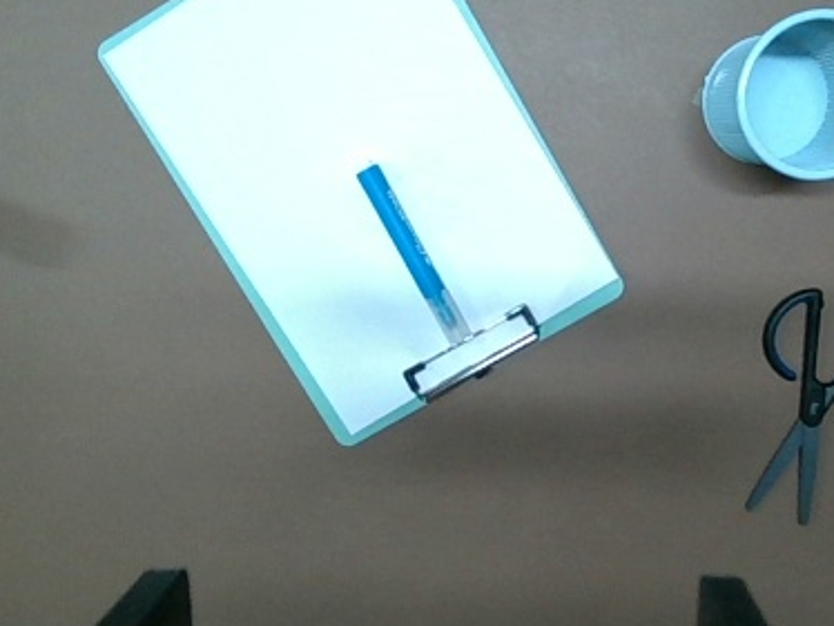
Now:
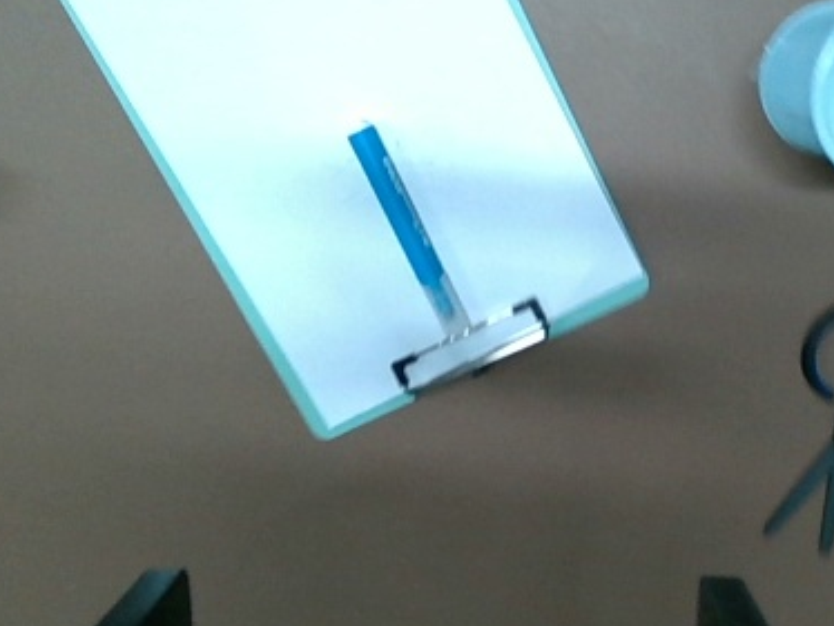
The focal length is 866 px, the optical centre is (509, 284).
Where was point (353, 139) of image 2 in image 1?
[360, 176]
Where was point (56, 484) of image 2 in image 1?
[108, 505]
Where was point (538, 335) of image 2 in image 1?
[530, 338]
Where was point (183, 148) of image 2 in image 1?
[216, 195]
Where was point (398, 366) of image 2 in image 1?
[409, 374]
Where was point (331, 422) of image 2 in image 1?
[353, 429]
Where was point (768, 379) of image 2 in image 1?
[735, 365]
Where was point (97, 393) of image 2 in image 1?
[144, 417]
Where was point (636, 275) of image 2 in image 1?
[612, 279]
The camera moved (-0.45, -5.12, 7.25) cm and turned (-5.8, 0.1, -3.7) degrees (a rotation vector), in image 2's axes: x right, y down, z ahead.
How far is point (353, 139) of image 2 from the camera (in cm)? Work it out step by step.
Match in image 1: (360, 176)
Lens distortion: small
Corrected for the turn = (360, 176) rotated by (5.8, -0.1, 3.7) degrees = (366, 76)
Shift in y = 76 − 139 = -63 px
Pixels from centre = 76 − 284 = -208 px
Depth = (focal length × move down − pixels from centre × move ahead) ÷ shift = (866 × (-5.12) − (-208) × 7.25) ÷ (-63) = (-4433.92 − (-1508)) ÷ (-63) = -2925.92 ÷ (-63) = 46.4 cm
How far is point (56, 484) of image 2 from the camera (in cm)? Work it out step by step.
Match in image 1: (108, 505)
Lens distortion: small
Corrected for the turn = (108, 505) rotated by (5.8, -0.1, 3.7) degrees = (103, 388)
Shift in y = 388 − 484 = -96 px
Pixels from centre = 388 − 284 = 104 px
Depth = (focal length × move down − pixels from centre × move ahead) ÷ shift = (866 × (-5.12) − 104 × 7.25) ÷ (-96) = (-4433.92 − 754) ÷ (-96) = -5187.92 ÷ (-96) = 54.0 cm
